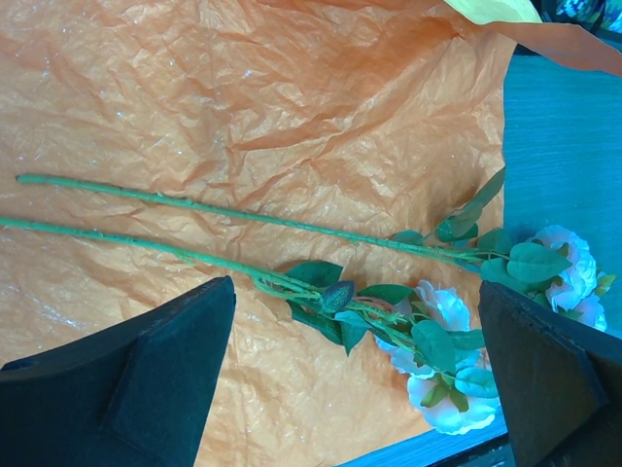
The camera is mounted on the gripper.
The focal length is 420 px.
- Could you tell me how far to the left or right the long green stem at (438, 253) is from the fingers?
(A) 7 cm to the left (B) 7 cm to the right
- (B)
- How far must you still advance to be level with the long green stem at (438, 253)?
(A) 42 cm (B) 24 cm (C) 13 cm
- (C)
